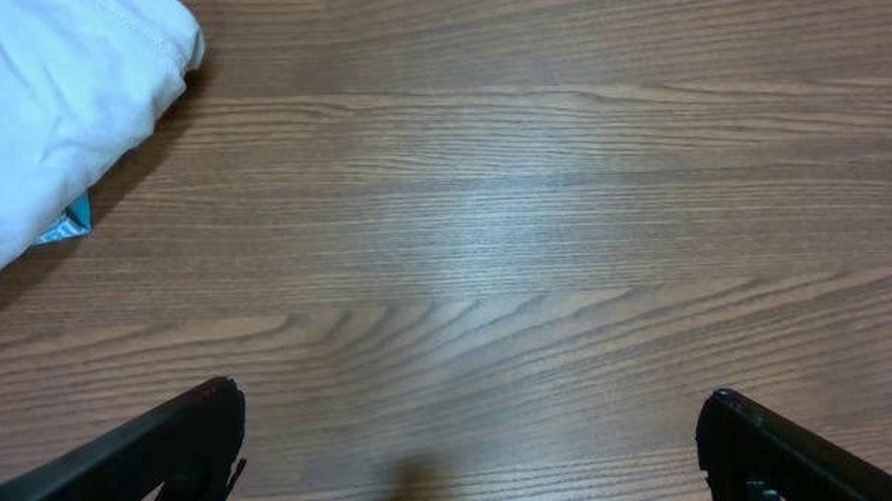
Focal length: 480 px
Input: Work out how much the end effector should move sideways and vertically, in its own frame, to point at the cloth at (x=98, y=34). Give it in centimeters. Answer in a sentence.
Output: To line the gripper up with the cloth at (x=98, y=34) in its own frame, it should move 21.2 centimeters to the left and 5.6 centimeters up.
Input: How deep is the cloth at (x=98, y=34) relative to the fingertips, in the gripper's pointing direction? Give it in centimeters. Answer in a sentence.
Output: Along the tool axis, the cloth at (x=98, y=34) sits beyond the tool tip by 21.9 centimeters.
